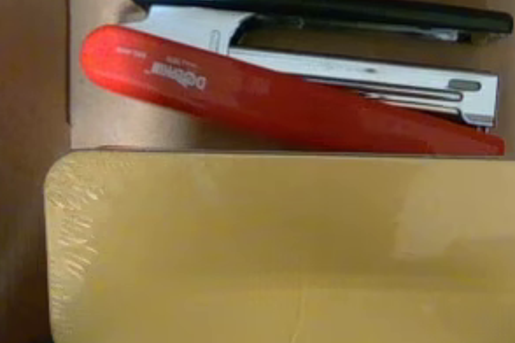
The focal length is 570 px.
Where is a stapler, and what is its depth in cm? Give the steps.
Pixel: (328, 102)
Edges: (87, 43), (496, 88)
Span in pixels = sqrt((496 - 87)^2 + (88 - 43)^2) = 411 px
True span: about 10.1 cm
Distance = focal length * true span / span in pixels = 570 * 10.1 / 411 = 14.0 cm
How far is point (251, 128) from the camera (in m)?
0.138
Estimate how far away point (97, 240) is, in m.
0.085
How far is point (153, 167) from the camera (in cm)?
8.4
